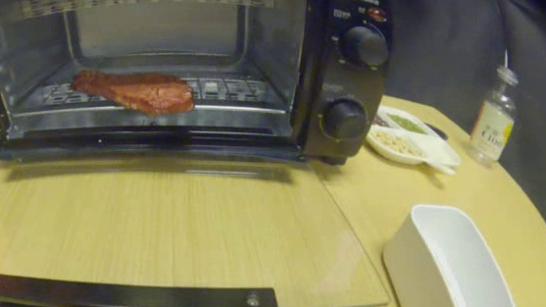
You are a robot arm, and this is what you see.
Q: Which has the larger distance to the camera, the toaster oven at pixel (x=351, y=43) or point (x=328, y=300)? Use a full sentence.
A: For the toaster oven at pixel (x=351, y=43) versus point (x=328, y=300), the deeper object is the toaster oven at pixel (x=351, y=43).
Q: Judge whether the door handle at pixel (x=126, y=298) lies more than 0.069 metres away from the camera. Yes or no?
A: Yes
